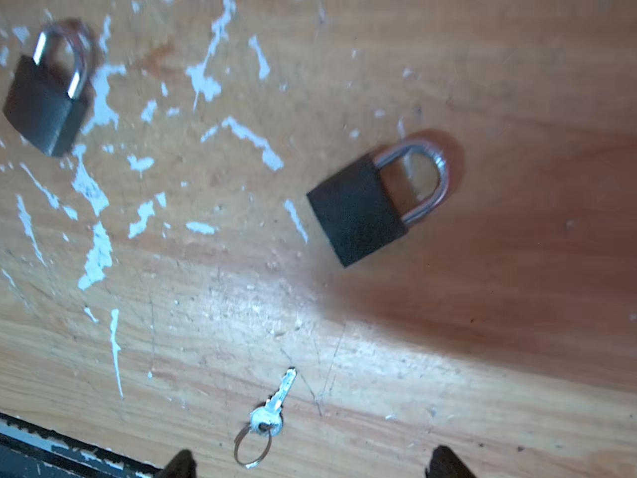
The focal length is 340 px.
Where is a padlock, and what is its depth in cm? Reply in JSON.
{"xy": [358, 215], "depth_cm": 12.6}
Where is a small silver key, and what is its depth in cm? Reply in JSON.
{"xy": [264, 416], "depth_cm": 17.0}
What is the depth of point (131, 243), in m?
0.169
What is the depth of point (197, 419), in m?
0.183
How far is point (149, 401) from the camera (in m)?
0.189
